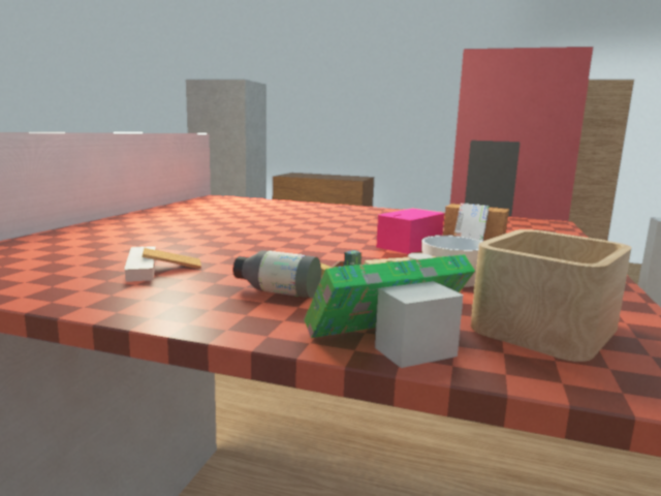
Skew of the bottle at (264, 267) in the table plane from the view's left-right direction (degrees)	19°
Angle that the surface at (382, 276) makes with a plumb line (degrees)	53°
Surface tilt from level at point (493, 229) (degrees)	90°
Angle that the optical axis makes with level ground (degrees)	13°
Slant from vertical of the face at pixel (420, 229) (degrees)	0°
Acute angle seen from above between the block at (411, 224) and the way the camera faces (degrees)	40°
